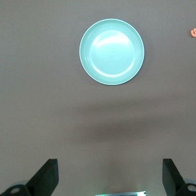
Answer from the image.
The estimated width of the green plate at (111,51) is 19.8 cm.
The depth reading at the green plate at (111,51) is 55.5 cm.
